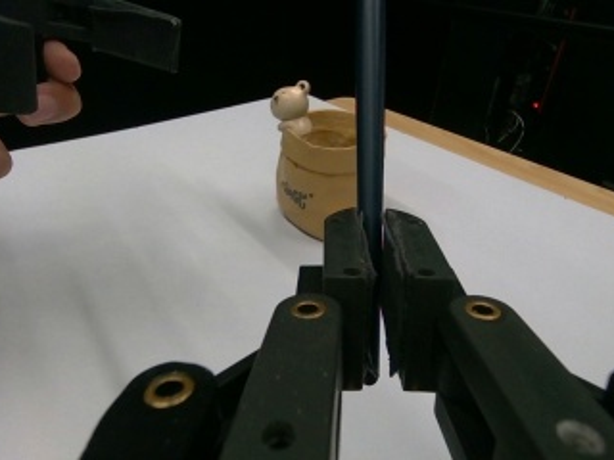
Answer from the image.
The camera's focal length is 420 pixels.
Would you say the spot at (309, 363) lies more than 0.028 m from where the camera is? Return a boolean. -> true
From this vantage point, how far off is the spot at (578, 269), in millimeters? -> around 283 mm
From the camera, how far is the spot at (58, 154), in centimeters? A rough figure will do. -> around 44 cm
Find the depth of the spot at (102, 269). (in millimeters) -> around 286 mm
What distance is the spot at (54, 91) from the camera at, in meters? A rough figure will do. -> around 0.20 m
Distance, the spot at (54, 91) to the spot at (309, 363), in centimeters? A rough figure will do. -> around 21 cm
